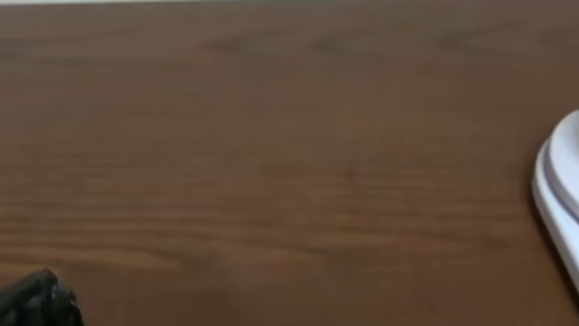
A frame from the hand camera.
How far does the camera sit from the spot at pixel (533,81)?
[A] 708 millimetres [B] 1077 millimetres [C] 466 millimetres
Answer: C
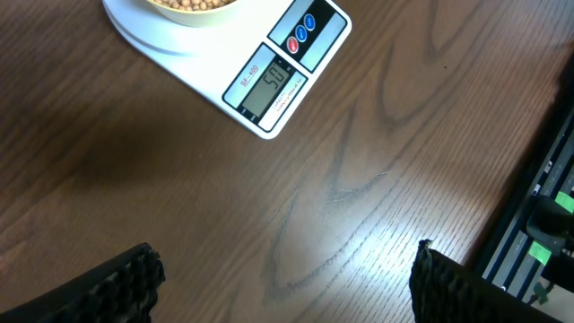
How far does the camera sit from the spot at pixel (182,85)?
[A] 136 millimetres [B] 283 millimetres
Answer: B
